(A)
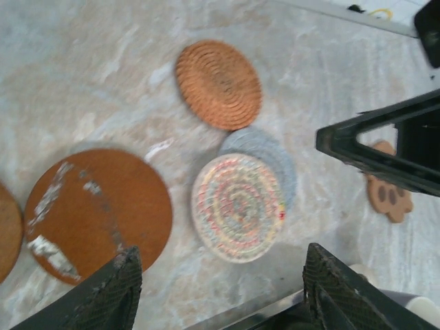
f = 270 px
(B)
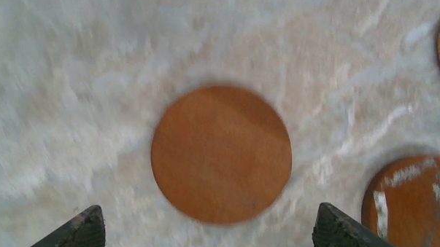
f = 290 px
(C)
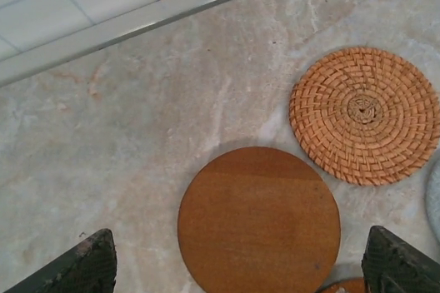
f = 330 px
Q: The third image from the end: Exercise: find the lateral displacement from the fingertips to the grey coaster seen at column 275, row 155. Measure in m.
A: 0.063 m to the right.
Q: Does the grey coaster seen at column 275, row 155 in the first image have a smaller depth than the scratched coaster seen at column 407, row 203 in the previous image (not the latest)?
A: No.
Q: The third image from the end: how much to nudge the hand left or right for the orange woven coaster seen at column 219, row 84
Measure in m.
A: 0.003 m to the left.
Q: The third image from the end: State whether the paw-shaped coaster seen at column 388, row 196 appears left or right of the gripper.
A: Right.
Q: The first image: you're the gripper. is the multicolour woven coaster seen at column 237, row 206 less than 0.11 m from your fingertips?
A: No.
